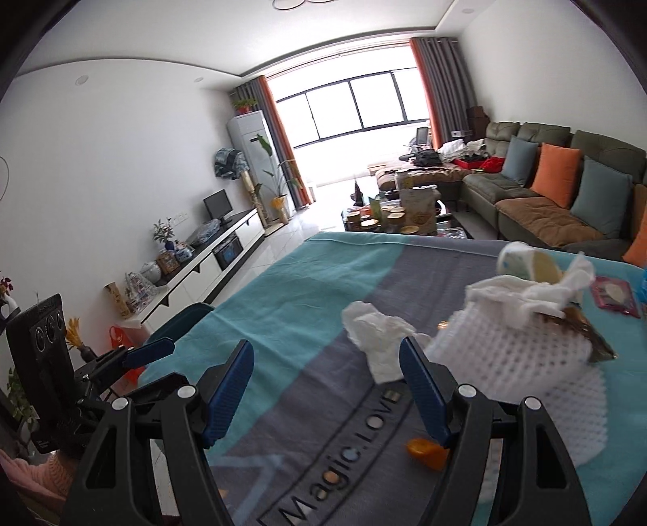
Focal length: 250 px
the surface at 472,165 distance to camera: 1.93 meters.
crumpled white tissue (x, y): 378,338
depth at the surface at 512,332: 0.12 meters.
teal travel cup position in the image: Not in this picture.
